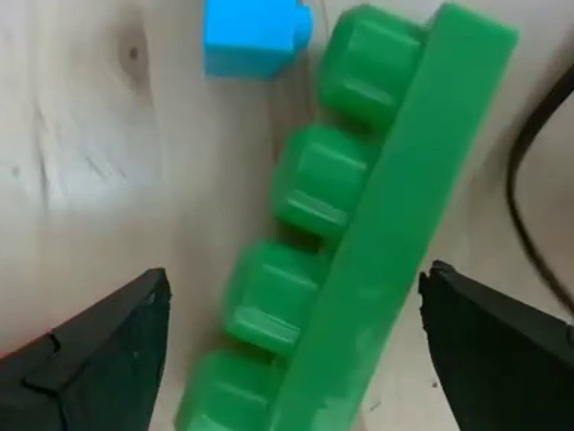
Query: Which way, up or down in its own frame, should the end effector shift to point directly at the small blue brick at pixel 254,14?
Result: up
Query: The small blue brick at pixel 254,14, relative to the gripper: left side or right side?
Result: left
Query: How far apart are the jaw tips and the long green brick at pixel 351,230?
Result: 0.02m
